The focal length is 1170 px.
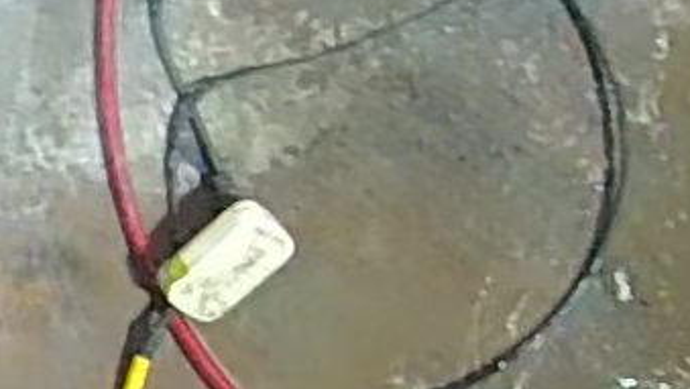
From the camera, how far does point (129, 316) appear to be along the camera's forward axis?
2.481ft

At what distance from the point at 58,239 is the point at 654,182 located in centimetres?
44.4

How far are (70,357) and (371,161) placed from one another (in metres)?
0.238

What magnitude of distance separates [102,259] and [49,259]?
1.49 inches

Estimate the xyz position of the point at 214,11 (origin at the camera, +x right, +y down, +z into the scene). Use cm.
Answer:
(-8.9, -12.4, 80.0)

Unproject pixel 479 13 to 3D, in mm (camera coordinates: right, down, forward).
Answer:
(87, -118, 792)

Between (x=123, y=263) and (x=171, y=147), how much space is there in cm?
8.6

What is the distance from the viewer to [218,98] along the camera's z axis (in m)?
0.796

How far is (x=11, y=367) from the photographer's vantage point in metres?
0.766

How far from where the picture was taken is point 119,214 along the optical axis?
0.774 metres

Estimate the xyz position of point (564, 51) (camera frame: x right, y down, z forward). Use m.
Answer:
(0.139, -0.090, 0.776)

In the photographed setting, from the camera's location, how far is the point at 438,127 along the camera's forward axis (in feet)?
2.549

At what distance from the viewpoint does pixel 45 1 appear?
2.645 feet

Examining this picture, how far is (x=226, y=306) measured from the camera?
2.457 feet

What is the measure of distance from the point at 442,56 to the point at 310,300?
18.2 cm

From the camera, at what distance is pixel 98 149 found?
786mm

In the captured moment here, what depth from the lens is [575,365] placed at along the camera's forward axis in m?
0.761

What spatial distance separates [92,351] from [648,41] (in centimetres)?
49.3
